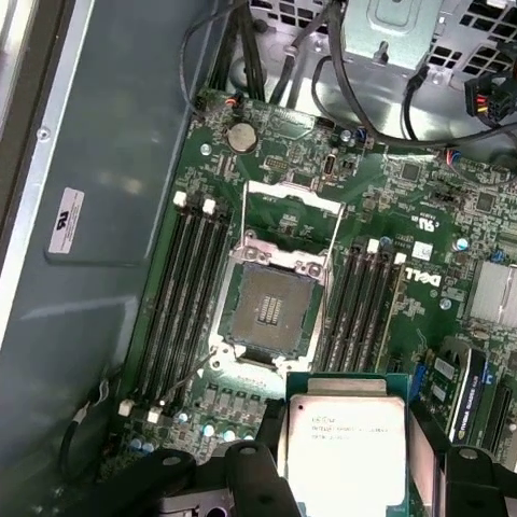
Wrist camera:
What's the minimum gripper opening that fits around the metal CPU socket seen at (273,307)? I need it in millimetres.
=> 49 millimeters
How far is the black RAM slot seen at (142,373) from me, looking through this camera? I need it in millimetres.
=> 299 millimeters
